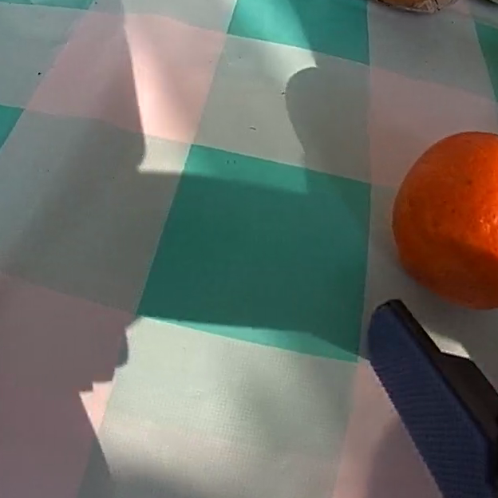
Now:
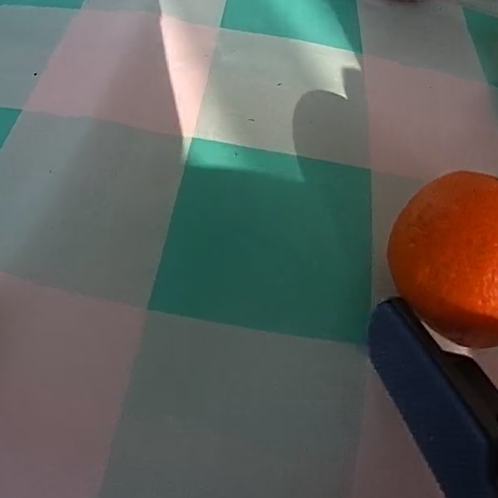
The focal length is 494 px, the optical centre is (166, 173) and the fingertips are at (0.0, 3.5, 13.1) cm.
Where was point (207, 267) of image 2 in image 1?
[201, 279]
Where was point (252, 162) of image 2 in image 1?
[251, 171]
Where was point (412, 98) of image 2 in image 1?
[418, 109]
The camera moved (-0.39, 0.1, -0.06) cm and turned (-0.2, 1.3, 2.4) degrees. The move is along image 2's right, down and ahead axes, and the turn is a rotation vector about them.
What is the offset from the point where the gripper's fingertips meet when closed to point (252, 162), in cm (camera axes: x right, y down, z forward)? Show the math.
In image 1: (251, 171)
Lens distortion: small
Without the rotation = (251, 171) rotated by (0.2, -1.3, -2.4) degrees = (239, 166)
Shift in x = 239 - 252 = -13 px
Pixels from centre = 239 - 166 = 73 px
Depth = (focal length · move right - pixels from centre · move ahead) / shift = (494 · (-0.39) - 73 · (-0.06)) / (-13) = (-192.66 - (-4.38)) / (-13) = -188.28 / (-13) = 14.5 cm
Right of the camera = (x - centre x) · depth / focal length = (252 - 166) · 14.5 / 494 = 2.5 cm
Down from the camera = (y - centre y) · depth / focal length = (162 - 173) · 14.5 / 494 = -0.3 cm
Offset = (right, down, depth) - fingertips = (2.5, -0.3, 14.5) - (0.0, 3.5, 13.1) = (2.5, -3.8, 1.4) cm
Between the fingers? no
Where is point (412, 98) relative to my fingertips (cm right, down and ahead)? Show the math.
In image 1: (418, 109)
Lens distortion: too large to triangulate
Estimated depth ≈ 16.2 cm
Right of the camera ≈ 8.9 cm
Down from the camera ≈ -2.7 cm
Offset = (right, down, depth) - fingertips = (8.9, -2.7, 16.2) - (0.0, 3.5, 13.1) = (8.9, -6.2, 3.1) cm
Between the fingers? no
